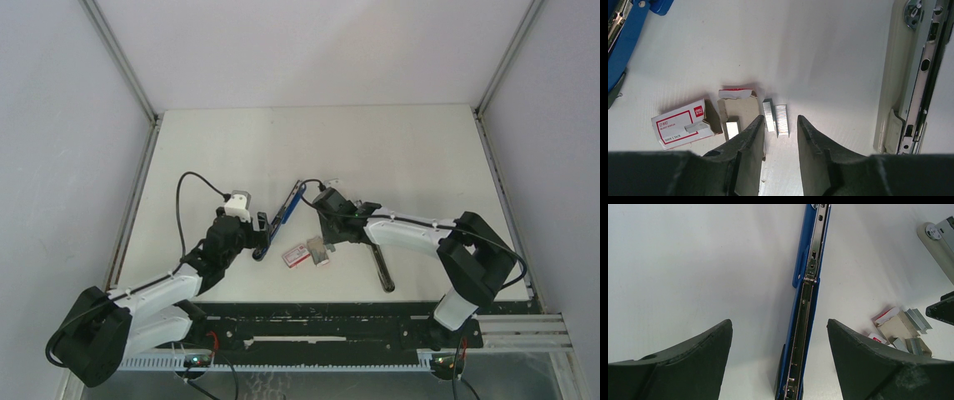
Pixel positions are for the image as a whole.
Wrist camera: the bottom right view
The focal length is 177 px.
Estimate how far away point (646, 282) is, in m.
0.200
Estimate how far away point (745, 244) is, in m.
0.230
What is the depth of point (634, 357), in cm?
18.0
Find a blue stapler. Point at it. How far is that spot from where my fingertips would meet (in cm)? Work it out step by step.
Where the fingertips would meet: at (780, 324), depth ≈ 14.9 cm
Blue stapler: at (803, 314), depth ≈ 19.3 cm
Forward = object depth - fingertip depth = 19.3 - 14.9 = 4.4 cm
Right of the fingertips ≈ 2.5 cm
Down from the fingertips ≈ -0.5 cm
Distance = √(forward² + right² + down²) = √(4.4² + 2.5² + (-0.5)²) = 5.1 cm
